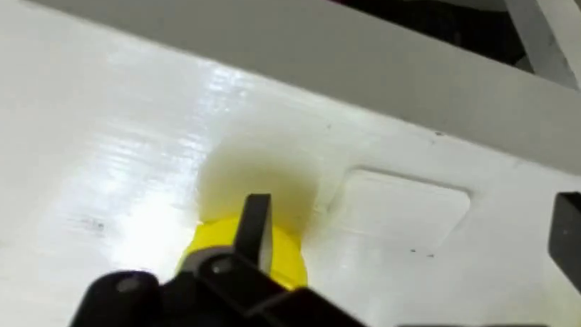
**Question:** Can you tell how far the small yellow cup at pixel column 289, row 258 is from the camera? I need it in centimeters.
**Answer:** 21.5 centimeters

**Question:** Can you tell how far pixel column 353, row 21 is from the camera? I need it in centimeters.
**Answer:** 21.1 centimeters

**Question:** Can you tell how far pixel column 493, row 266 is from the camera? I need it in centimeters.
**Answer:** 24.4 centimeters

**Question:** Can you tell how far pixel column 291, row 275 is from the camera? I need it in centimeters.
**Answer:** 20.8 centimeters

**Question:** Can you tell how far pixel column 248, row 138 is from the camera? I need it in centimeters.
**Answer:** 19.3 centimeters

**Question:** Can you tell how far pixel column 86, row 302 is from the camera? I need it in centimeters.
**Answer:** 10.5 centimeters

